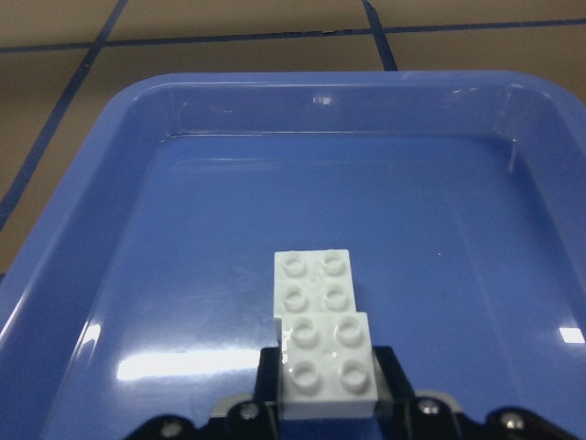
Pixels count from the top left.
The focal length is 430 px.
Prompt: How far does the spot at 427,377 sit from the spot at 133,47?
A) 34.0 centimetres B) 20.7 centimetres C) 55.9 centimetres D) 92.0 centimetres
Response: A

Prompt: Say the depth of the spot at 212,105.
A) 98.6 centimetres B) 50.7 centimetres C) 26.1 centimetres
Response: C

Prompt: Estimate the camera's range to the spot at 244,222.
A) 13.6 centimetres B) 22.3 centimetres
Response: B

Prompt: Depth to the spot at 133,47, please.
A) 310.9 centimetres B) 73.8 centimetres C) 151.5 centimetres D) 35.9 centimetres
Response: D

